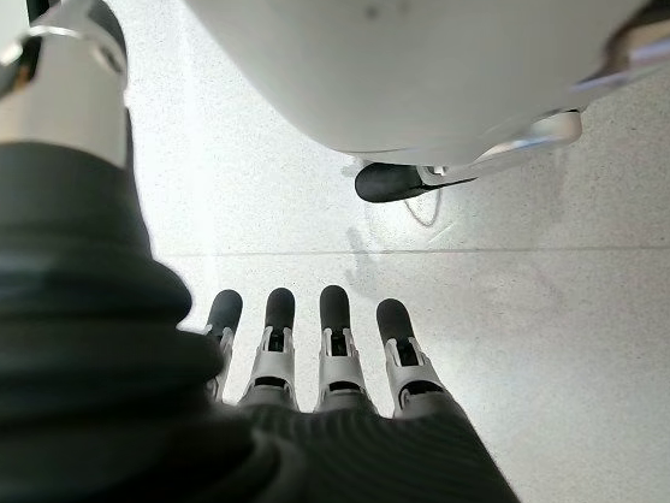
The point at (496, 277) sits 0.523 m from the camera.
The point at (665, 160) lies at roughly 0.479 m from the camera.
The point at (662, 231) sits 0.492 m from the camera.
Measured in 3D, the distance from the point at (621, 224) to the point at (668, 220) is 0.045 m.
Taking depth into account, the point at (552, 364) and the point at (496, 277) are 0.126 m apart.
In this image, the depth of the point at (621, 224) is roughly 0.496 m.
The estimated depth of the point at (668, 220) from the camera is 0.489 m.
